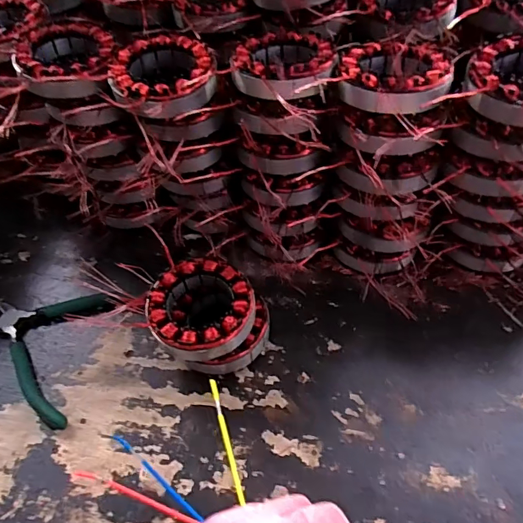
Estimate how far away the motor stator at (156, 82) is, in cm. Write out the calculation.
Opposite edges: (108, 76), (217, 76)
Actual size ≈ 9.2 cm
Apparent size = 217 - 108 = 109 px
Focal length ≈ 440 px
Distance = focal length × actual size / apparent size = 440 × 9.2 / 109 = 37.1 cm
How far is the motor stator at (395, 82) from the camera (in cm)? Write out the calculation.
Opposite edges: (337, 74), (453, 74)
Actual size ≈ 9.1 cm
Apparent size = 453 - 337 = 116 px
Distance = focal length × actual size / apparent size = 440 × 9.1 / 116 = 34.5 cm
